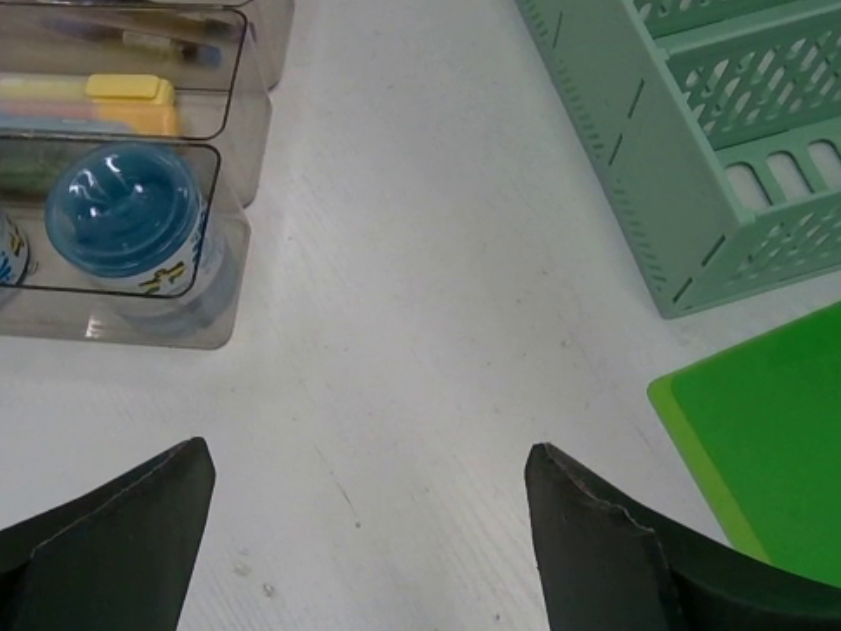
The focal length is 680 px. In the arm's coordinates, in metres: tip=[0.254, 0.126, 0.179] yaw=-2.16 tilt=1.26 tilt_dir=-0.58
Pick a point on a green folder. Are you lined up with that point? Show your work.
Green folder: pixel (808, 430)
Spot straight below the gripper: (389, 554)
Offset right in the image ≈ 0.193 m
Offset up in the image ≈ 0.055 m
Image right, in the arm's axes = (cos(yaw), sin(yaw)) = (cos(-2.16), sin(-2.16)) = (-0.556, -0.831)
Image up, in the arm's axes = (-sin(yaw), cos(yaw)) = (0.831, -0.556)
Move = offset right * image right + offset up * image up = 0.193 * (-0.556, -0.831) + 0.055 * (0.831, -0.556) = (-0.062, -0.191) m
Goal = tip + move = (0.254, 0.126) + (-0.062, -0.191) = (0.192, -0.065) m
Distance to move = sqrt((-0.062)^2 + (-0.191)^2) = 0.201 m
Lined up (within 0.02 m)? 0.201 >= 0.02, so no
